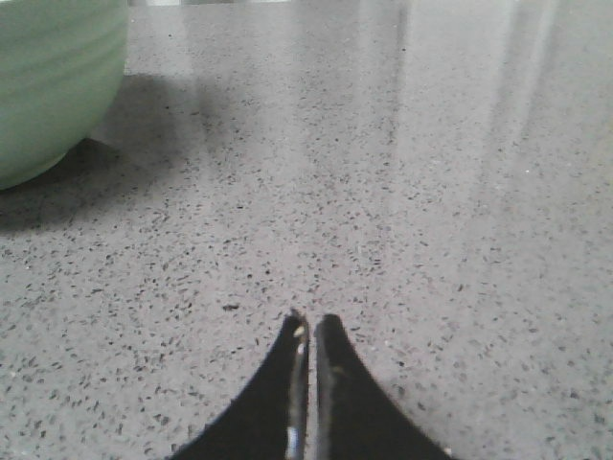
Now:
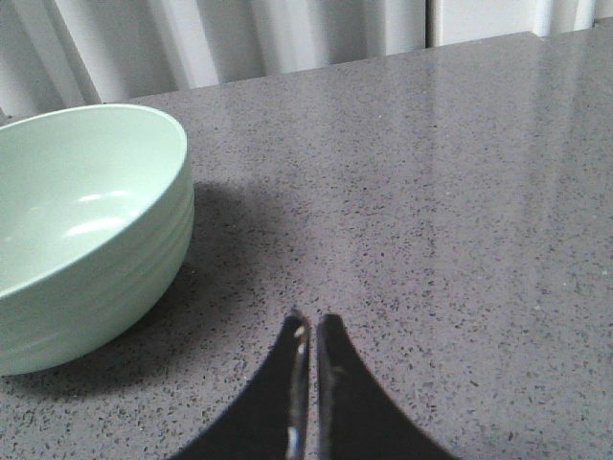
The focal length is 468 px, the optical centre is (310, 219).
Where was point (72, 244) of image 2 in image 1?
out of view
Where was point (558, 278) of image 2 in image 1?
[521, 166]
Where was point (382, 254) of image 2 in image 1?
[336, 140]
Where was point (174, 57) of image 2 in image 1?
out of view
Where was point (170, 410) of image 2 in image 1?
[68, 253]
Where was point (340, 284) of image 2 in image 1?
[287, 160]
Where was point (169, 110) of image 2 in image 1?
hidden
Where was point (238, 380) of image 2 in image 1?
[155, 231]
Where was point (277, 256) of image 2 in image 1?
[220, 134]
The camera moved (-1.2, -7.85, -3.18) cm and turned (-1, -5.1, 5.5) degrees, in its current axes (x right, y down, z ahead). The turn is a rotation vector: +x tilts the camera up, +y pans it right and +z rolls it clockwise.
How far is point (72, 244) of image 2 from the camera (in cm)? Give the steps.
Same point in image 1: out of view, so can't triangulate
Depth by eye ~ 34.7 cm
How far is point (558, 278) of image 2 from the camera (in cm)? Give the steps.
Same point in image 1: (521, 166)
Lens distortion: small
Without the rotation = (521, 166) rotated by (1, 5.1, -5.5) degrees = (567, 132)
Shift in y = 132 - 278 = -146 px
Pixels from centre = 132 - 219 = -87 px
Depth = (focal length * move down - pixels from centre * move ahead) / shift = (468 * (-7.85) - (-87) * (-3.18)) / (-146) = (-3673.8 - 276.66) / (-146) = -3950.46 / (-146) = 27.1 cm
